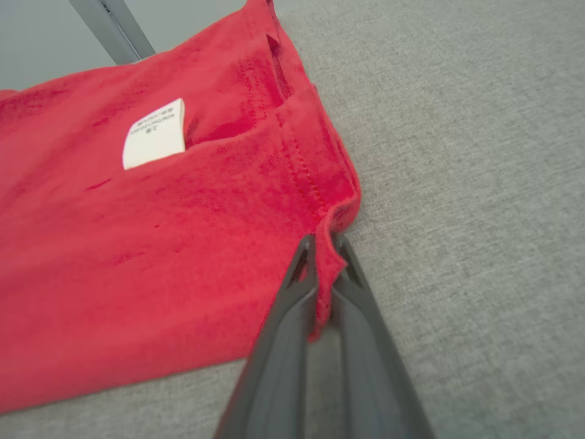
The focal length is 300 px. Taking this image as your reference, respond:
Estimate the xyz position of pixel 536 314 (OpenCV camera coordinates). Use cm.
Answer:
(6.6, 2.6, 7.6)

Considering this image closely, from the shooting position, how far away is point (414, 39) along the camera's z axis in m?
0.165

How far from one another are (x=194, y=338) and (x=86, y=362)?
3.6 cm

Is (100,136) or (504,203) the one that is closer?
(504,203)

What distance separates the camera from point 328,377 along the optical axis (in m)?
0.080

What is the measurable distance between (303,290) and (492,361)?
5.2 cm

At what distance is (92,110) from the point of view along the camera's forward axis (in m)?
0.189

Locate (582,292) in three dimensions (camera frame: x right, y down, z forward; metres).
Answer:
(0.080, 0.020, 0.076)

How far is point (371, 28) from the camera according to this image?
18.5 centimetres

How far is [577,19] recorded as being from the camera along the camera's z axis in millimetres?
147

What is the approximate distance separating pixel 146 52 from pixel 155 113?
0.529m

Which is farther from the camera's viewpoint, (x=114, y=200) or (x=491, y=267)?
(x=114, y=200)

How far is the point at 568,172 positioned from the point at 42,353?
0.187 meters

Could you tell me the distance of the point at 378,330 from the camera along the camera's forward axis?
0.210ft

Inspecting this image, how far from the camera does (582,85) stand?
0.117 meters

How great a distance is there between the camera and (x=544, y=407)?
65 mm

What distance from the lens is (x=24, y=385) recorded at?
97mm

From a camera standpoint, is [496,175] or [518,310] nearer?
[518,310]

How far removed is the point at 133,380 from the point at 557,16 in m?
0.262

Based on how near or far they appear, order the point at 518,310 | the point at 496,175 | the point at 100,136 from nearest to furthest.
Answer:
the point at 518,310
the point at 496,175
the point at 100,136

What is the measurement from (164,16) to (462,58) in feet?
1.793

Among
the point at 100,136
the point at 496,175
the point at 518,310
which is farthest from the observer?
the point at 100,136

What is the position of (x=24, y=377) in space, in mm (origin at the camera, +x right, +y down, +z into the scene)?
(-86, 51, 97)
